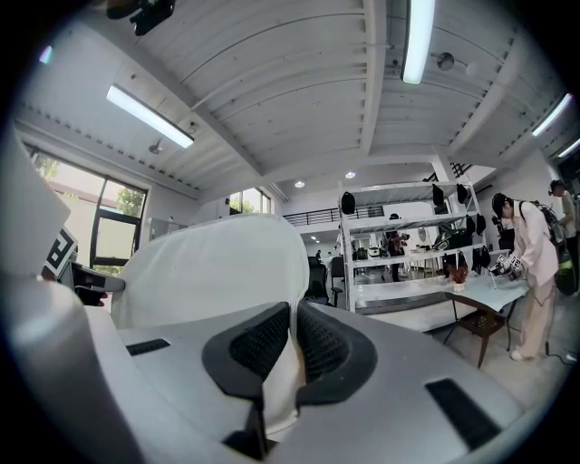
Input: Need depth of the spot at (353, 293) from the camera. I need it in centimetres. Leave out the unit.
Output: 143.5
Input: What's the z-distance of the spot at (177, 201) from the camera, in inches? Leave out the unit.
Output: 112.2
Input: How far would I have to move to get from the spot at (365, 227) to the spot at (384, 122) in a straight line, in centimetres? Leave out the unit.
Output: 180.7
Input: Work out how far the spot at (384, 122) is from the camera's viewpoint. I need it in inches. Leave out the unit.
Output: 64.7
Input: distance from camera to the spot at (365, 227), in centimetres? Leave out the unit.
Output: 156.7
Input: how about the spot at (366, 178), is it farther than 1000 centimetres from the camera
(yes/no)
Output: No.
